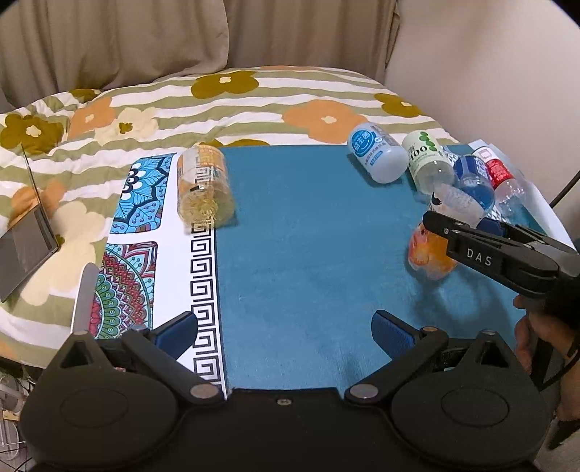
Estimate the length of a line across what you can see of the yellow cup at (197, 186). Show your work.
Real size ≈ 5.3 cm
Opposite edges: (177, 190), (229, 182)
Size in the image = √((229 − 177)² + (190 − 182)²) = 53 px
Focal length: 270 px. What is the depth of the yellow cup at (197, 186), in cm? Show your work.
Depth = focal length × real size ÷ size in the image = 270 × 5.3 ÷ 53 = 27.0 cm
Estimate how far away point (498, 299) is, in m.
0.26
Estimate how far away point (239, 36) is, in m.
1.01
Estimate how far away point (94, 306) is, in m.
0.21
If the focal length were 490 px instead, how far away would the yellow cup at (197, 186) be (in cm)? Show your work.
Depth = focal length × real size ÷ size in the image = 490 × 5.3 ÷ 53 = 49.0 cm
